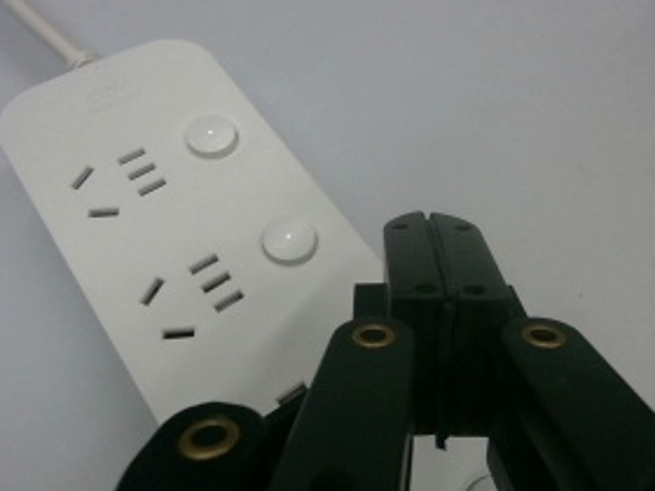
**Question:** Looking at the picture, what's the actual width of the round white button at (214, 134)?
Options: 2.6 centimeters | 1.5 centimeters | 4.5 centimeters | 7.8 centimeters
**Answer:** 1.5 centimeters

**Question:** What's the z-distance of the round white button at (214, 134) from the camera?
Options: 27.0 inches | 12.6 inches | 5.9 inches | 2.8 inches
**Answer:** 5.9 inches

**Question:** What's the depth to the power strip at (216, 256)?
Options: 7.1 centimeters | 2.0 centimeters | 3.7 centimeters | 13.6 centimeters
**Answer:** 13.6 centimeters

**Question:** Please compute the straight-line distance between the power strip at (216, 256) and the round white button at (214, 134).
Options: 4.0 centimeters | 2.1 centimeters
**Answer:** 4.0 centimeters

